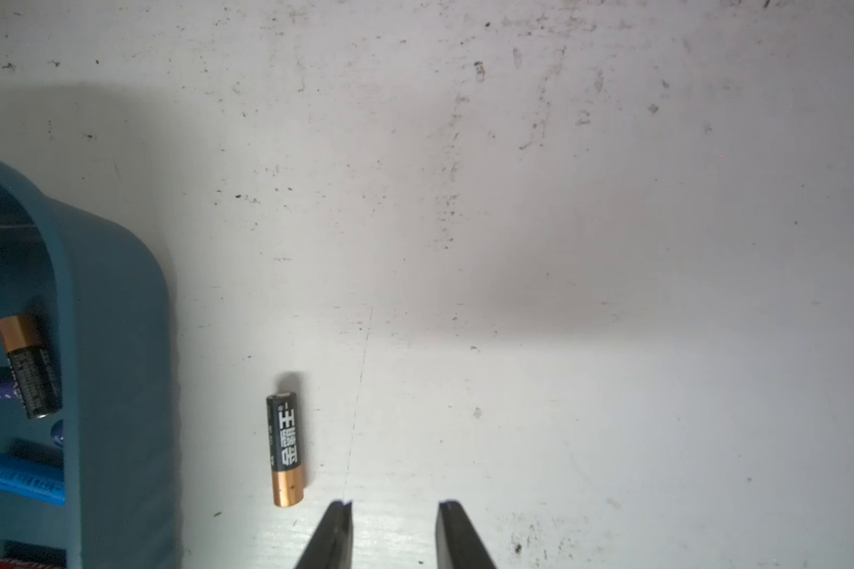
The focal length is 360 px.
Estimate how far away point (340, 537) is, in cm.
8.6
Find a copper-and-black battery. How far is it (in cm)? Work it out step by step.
Location: (284, 415)
Endpoints: (281, 393), (289, 506)
Size in pixels = sqrt((289 - 281)^2 + (506 - 393)^2) = 113 px
Actual size ≈ 4.9 cm
Distance from the camera = focal length * actual size / size in pixels = 360 * 4.9 / 113 = 15.6 cm
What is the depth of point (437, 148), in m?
0.171
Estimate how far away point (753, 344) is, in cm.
16.2
